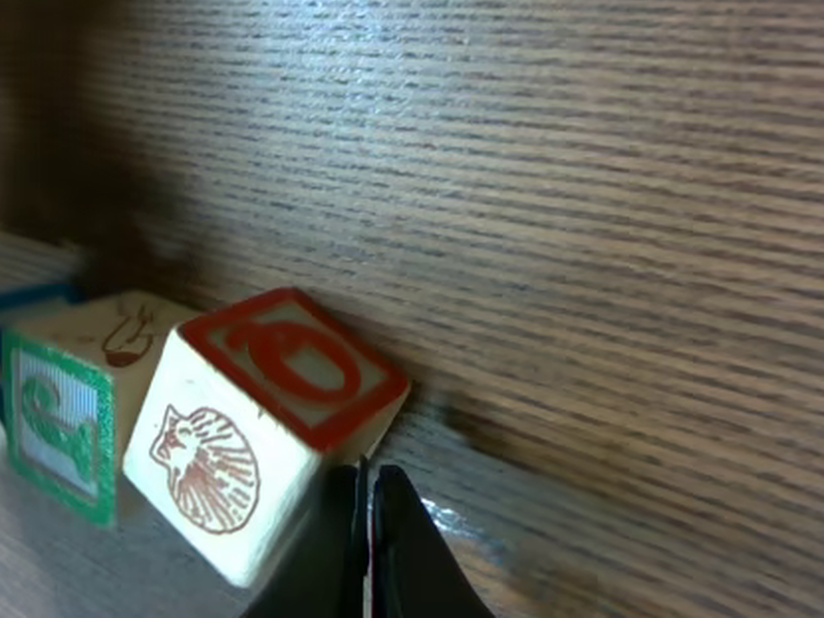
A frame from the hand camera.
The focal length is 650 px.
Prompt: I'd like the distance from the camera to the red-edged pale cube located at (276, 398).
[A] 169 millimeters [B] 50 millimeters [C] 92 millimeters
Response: C

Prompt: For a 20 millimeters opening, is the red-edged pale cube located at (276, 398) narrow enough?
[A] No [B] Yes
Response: A

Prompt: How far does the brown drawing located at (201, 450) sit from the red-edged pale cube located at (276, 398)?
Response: 14 millimeters

